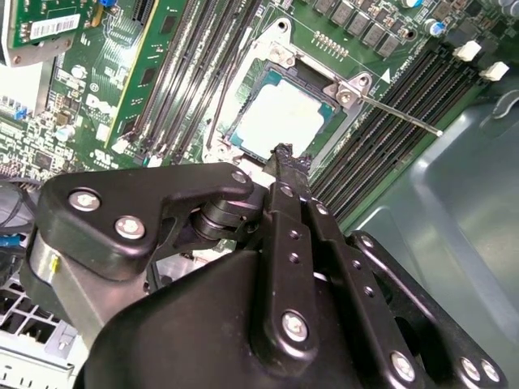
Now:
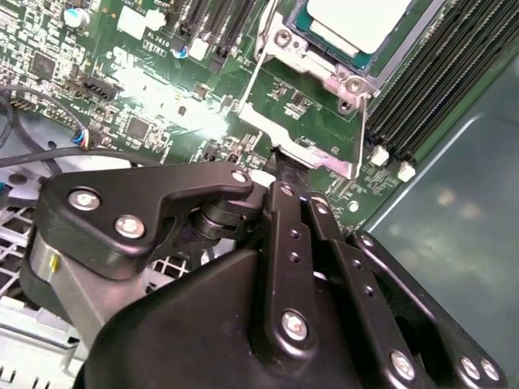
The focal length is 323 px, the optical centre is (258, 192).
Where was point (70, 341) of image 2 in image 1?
[68, 365]
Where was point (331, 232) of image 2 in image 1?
on the gripper
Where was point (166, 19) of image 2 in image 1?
[129, 141]
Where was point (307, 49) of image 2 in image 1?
[242, 156]
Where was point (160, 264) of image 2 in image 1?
hidden
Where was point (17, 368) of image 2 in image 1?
[32, 379]
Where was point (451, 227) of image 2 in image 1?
hidden
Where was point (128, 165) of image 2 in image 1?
hidden
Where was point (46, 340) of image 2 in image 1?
[51, 363]
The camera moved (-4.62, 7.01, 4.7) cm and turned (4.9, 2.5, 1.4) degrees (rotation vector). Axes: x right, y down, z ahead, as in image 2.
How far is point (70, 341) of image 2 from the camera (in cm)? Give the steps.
Match in image 1: (68, 365)
Lens distortion: small
Without the rotation = (68, 365) rotated by (-4.9, -2.5, -1.4) degrees = (43, 413)
Parallax in y = 413 - 341 = 72 px
Pixels from centre = 413 - 192 = 221 px
Depth = (focal length × move down - pixels from centre × move ahead) / parallax = (323 × 7.01 - 221 × 4.7) / 72 = (2264.23 - 1038.7) / 72 = 1225.53 / 72 = 17.0 cm
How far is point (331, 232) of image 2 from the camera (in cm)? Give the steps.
Match in image 1: it moves with the camera, so can't triangulate
Depth ≈ 11.2 cm
